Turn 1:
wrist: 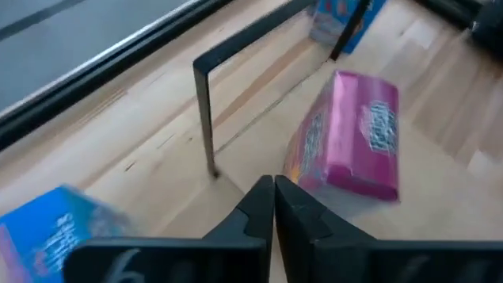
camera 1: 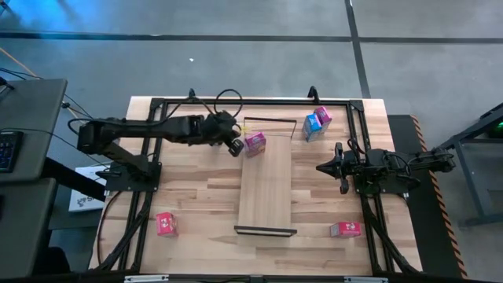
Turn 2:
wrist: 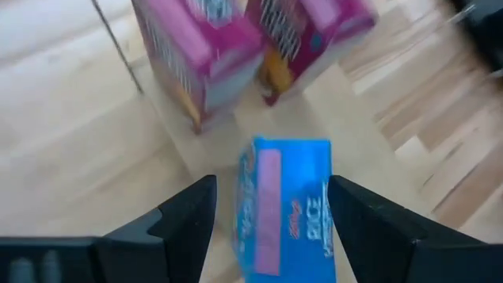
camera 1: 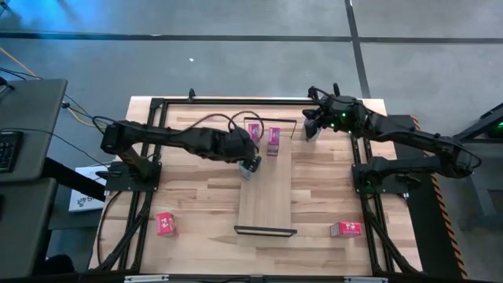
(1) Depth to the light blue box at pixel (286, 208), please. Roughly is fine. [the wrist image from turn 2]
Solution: Close to 12 cm.
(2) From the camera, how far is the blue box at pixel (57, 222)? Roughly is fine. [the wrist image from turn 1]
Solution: About 14 cm.
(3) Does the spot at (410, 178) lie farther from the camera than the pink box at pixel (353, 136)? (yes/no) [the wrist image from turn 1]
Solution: Yes.
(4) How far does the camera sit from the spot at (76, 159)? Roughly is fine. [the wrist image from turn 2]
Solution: About 26 cm.
